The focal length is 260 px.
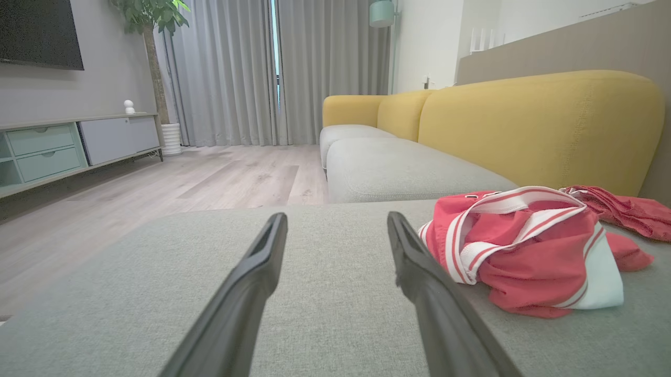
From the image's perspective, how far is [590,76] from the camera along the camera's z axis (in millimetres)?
657

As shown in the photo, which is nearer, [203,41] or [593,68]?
[593,68]

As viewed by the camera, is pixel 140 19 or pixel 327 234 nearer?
pixel 327 234

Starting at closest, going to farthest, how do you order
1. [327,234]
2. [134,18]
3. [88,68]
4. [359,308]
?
1. [359,308]
2. [327,234]
3. [88,68]
4. [134,18]

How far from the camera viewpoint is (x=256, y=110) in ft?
11.73

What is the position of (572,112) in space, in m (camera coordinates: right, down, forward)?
(0.644, -0.239, 0.672)

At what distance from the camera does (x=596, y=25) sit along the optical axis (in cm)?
85.4

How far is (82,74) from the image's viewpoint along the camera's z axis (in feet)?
6.75

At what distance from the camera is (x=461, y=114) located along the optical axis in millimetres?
1218

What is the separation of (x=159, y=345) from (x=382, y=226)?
308 millimetres

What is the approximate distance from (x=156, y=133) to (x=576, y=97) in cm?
312.6

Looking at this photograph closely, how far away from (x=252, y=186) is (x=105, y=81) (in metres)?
1.90

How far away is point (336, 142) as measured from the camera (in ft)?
5.29

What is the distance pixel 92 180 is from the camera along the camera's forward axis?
6.635ft

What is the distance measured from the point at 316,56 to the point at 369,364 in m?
3.83

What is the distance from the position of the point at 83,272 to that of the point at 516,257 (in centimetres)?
50.5

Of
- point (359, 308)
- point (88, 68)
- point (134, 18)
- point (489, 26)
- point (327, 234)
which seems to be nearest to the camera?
point (359, 308)

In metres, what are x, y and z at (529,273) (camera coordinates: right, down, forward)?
(0.178, 0.067, 0.231)

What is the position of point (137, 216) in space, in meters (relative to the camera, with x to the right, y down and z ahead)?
(-1.084, 0.092, 1.378)

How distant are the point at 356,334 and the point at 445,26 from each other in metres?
2.38

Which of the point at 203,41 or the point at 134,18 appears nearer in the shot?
the point at 134,18

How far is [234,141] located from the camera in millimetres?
3704

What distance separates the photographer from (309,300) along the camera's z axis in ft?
0.86
